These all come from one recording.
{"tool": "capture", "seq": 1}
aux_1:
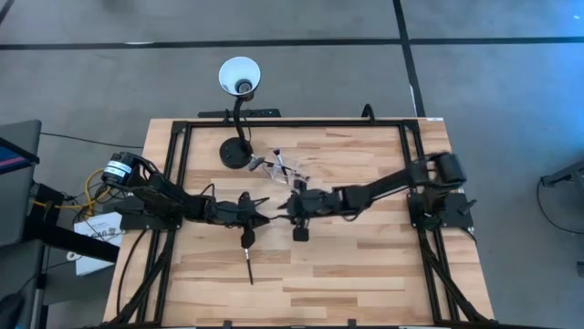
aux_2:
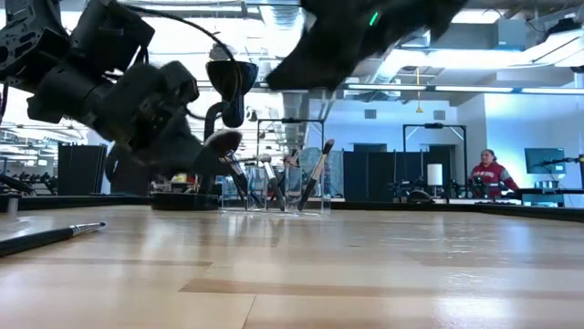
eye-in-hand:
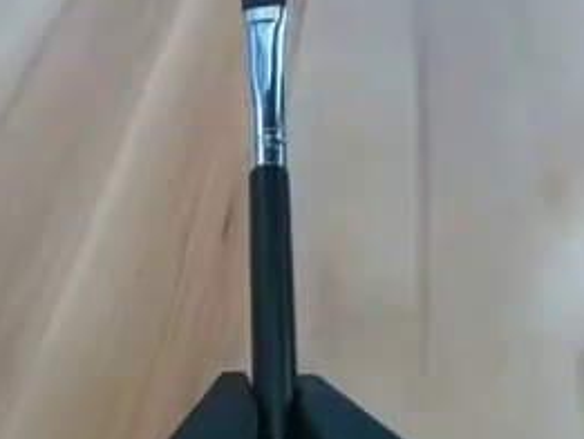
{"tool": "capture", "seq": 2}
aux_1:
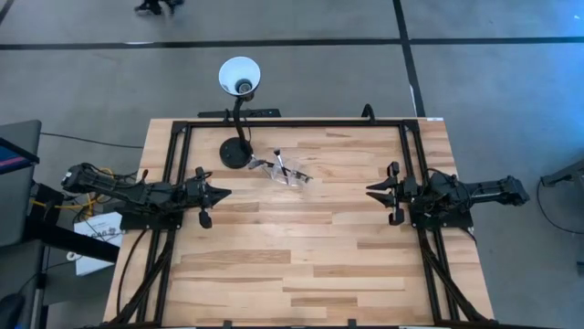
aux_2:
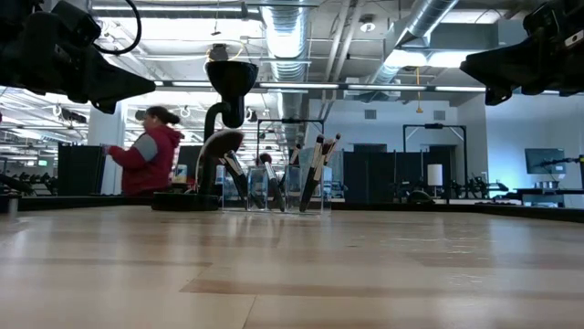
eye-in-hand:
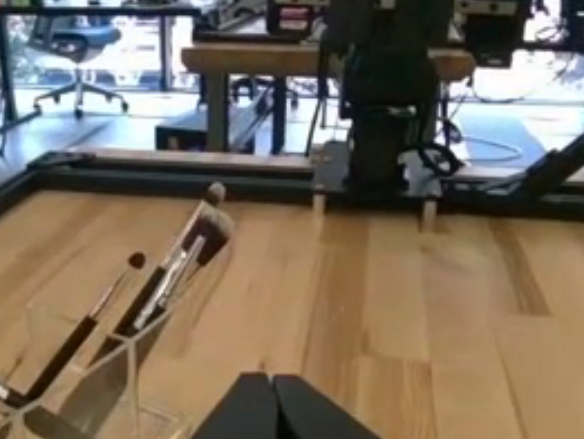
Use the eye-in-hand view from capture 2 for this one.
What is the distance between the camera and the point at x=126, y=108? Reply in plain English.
Looks like 419.5cm.
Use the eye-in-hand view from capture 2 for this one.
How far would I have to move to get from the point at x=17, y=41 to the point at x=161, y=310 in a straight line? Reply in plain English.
409.9cm
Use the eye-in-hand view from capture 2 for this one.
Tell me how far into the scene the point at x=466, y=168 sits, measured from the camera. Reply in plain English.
I'd say 80.4cm.
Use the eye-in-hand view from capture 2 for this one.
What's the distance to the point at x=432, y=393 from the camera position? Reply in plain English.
Roughly 43.0cm.
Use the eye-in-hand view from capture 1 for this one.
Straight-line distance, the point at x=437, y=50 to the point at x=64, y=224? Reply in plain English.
Somewhere around 17.1cm.
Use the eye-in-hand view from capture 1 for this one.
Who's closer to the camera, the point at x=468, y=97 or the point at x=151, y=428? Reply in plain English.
Should be the point at x=151, y=428.
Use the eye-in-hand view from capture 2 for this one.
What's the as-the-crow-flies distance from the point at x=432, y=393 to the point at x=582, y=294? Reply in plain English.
Close to 20.0cm.
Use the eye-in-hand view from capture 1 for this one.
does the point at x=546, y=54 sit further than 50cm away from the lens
no
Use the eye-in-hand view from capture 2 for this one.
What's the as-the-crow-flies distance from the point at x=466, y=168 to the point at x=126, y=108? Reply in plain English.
roughly 362.8cm
